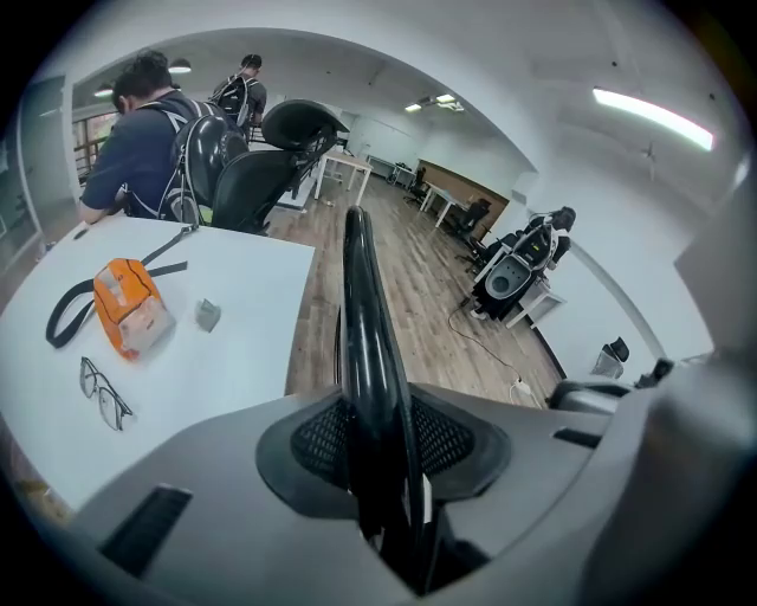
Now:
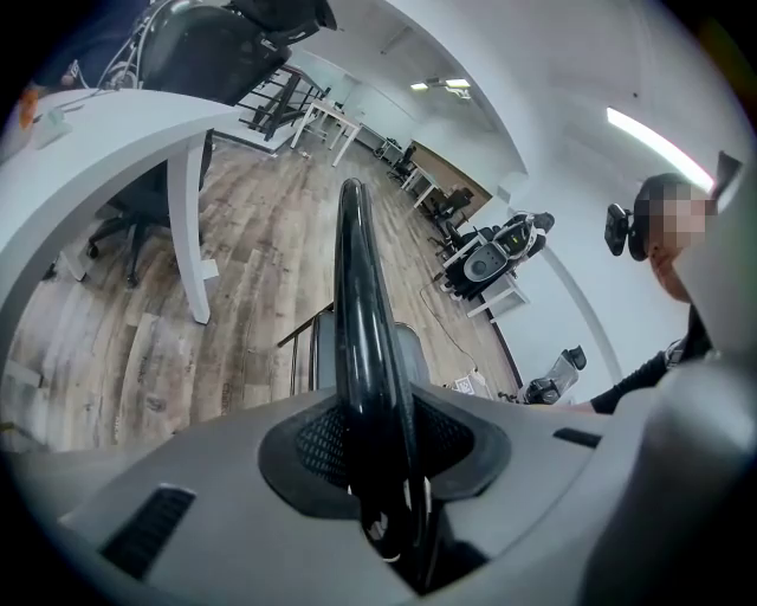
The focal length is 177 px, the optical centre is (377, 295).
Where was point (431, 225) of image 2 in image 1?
[456, 241]
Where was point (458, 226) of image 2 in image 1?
[481, 238]
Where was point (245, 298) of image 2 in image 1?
[314, 349]
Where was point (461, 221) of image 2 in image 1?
[484, 233]
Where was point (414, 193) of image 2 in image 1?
[433, 212]
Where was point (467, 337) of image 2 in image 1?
[508, 349]
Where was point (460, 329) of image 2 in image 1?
[500, 342]
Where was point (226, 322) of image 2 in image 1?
[303, 370]
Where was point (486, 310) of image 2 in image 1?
[525, 317]
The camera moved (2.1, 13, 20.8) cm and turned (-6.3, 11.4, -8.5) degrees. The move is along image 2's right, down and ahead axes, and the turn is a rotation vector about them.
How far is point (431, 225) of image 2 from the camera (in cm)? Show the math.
Match in image 1: (456, 241)
Lens distortion: small
Corrected for the turn = (456, 241) rotated by (6.3, -11.4, 8.5) degrees = (427, 233)
Disparity in y = 233 − 225 = 8 px, too small to triangulate
Depth ≈ 376.8 cm
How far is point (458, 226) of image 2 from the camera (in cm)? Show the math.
Match in image 1: (481, 238)
Lens distortion: too large to triangulate
Depth ≈ 346.5 cm
